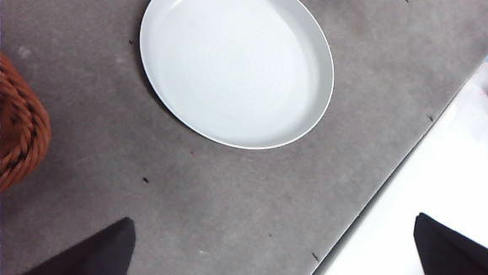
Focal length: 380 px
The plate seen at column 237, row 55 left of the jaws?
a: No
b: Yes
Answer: b: Yes
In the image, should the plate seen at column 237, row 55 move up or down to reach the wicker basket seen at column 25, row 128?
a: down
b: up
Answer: a: down
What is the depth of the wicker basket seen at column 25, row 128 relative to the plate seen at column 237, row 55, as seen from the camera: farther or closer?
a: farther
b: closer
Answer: b: closer
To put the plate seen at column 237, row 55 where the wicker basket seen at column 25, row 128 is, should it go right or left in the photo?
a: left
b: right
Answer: a: left
